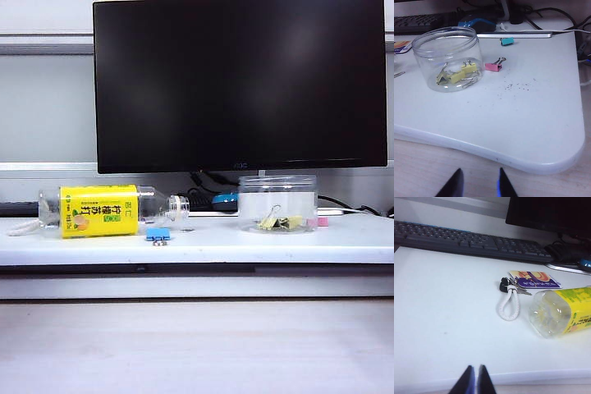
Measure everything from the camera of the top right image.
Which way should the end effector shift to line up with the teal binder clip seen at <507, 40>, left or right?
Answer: right
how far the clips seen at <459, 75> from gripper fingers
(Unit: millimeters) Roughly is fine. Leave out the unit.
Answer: 201
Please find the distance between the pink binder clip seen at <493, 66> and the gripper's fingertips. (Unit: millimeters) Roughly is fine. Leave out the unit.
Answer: 242
